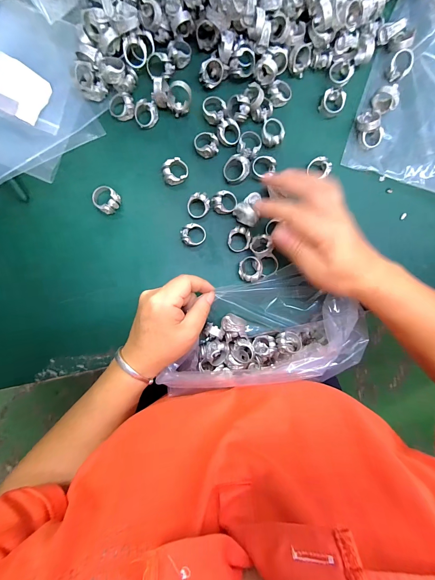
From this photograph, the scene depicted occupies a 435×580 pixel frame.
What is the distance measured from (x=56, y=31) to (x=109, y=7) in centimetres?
6.7

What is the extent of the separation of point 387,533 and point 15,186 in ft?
1.416

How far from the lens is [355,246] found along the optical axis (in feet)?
0.808

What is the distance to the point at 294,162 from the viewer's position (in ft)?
1.085

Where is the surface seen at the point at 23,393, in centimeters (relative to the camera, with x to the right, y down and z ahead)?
(-78.2, 42.1, 104.9)

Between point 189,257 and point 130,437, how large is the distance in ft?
0.656

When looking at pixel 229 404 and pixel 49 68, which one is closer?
pixel 229 404

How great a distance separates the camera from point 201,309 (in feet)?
0.922

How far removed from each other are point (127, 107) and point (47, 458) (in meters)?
0.381

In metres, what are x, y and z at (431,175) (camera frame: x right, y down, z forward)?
(0.257, -0.138, 0.326)

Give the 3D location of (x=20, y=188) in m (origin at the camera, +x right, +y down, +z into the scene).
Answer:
(-0.224, -0.115, 0.300)

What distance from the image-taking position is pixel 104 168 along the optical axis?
31.2cm

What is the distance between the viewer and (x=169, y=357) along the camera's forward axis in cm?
26.2

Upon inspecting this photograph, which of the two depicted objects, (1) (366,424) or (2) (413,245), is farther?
(2) (413,245)

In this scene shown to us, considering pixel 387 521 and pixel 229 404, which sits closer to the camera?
pixel 387 521

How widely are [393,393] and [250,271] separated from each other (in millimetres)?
1067

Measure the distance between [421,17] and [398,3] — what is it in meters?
0.034

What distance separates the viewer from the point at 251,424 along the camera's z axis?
8.46 inches

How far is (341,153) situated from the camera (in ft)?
1.099

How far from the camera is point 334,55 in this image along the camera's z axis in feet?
1.065

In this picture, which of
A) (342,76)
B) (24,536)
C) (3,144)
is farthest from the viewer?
(342,76)

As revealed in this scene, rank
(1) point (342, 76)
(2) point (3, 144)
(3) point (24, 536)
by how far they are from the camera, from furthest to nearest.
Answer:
(1) point (342, 76) > (2) point (3, 144) > (3) point (24, 536)

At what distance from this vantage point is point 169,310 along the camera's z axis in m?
0.254
